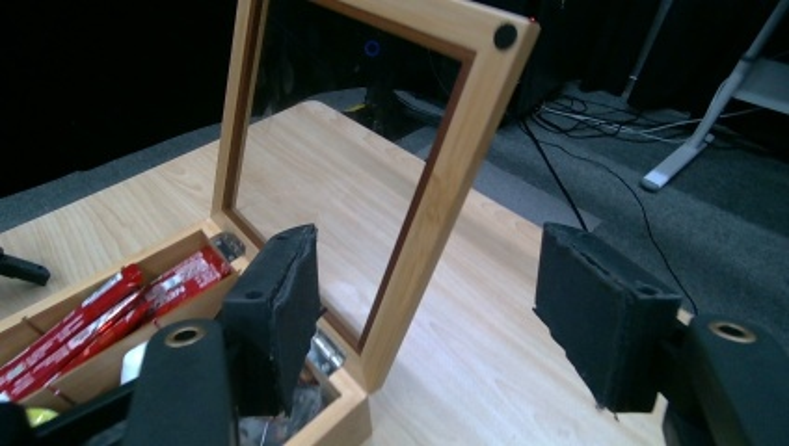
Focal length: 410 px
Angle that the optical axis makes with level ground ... 45°
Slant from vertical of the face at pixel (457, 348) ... 90°
